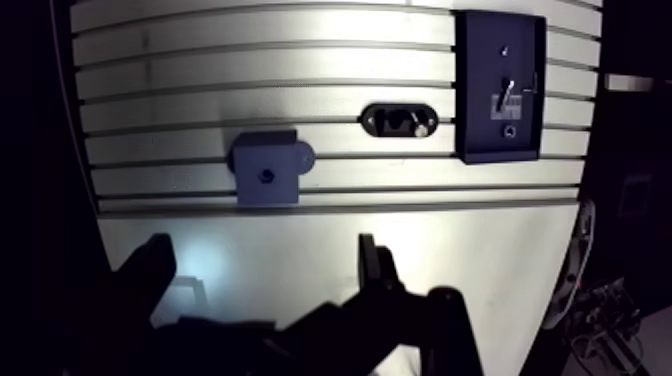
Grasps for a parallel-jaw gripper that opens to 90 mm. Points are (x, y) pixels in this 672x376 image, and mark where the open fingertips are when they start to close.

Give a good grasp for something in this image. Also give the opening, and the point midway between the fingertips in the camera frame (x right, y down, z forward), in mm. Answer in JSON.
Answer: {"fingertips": [[401, 152], [410, 98]], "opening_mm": 73, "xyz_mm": [95, -94, 484]}

